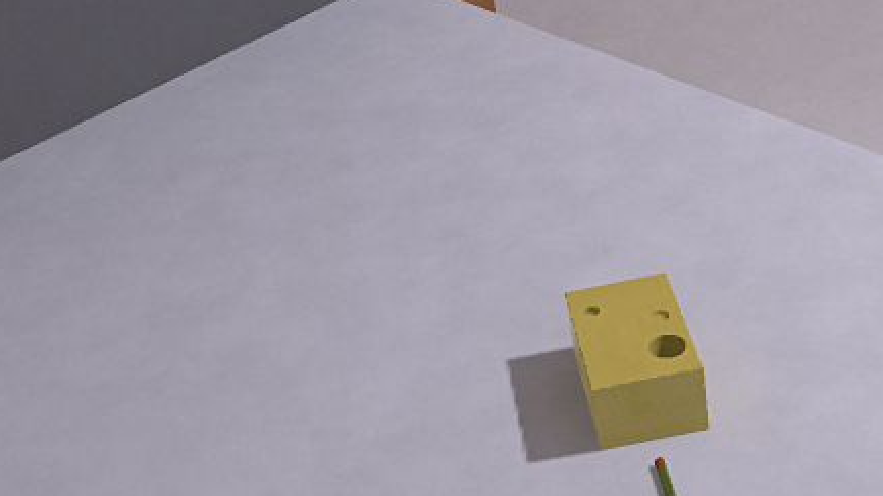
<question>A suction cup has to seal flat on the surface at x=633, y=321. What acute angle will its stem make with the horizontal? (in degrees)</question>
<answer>90</answer>
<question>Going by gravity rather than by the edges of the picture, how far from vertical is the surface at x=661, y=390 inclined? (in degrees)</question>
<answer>0</answer>
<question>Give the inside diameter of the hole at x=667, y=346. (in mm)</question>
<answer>29</answer>
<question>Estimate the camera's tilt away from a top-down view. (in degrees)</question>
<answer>56</answer>
